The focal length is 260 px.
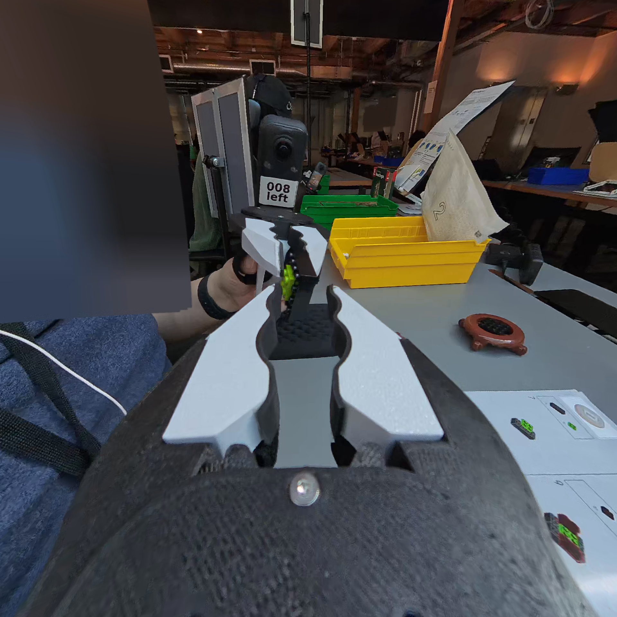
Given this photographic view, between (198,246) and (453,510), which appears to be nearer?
(453,510)

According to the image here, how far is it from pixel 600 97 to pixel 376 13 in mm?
3958

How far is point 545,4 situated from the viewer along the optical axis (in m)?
3.885

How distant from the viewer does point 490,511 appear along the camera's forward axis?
0.165 ft

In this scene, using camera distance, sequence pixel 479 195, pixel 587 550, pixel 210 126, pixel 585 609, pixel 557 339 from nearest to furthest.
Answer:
1. pixel 585 609
2. pixel 587 550
3. pixel 557 339
4. pixel 479 195
5. pixel 210 126

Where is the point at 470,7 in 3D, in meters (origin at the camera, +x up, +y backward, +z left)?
(5.063, -4.350, -2.724)

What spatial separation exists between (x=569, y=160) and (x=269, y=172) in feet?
11.349

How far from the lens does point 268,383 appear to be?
7.7 cm

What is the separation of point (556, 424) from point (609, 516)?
92mm

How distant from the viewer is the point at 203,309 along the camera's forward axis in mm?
345

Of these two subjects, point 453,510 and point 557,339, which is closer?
point 453,510

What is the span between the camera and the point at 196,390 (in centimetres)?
7.5

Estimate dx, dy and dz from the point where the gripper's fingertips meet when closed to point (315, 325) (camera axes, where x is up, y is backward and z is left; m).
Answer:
(-0.041, -0.263, -0.013)

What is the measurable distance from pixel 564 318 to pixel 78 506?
646mm

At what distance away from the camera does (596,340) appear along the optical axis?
405 millimetres

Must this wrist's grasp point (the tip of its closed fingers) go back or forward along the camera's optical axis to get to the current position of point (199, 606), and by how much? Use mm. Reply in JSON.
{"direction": "back", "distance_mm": 116}

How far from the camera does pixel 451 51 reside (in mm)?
4057

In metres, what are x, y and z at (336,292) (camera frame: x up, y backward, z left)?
(0.007, -0.123, -0.013)

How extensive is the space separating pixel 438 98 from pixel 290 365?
5830 millimetres

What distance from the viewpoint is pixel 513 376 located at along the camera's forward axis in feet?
1.132

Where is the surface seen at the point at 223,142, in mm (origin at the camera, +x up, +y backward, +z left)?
(419, -655, 215)

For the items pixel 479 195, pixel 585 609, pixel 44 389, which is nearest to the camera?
pixel 585 609

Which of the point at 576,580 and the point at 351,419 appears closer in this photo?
the point at 351,419

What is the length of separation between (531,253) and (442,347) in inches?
14.87

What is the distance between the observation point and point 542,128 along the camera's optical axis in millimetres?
4908

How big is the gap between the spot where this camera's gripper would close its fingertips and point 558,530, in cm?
27.3

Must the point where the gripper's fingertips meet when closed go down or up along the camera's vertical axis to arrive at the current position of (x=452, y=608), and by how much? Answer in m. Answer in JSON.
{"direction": "down", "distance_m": 0.056}
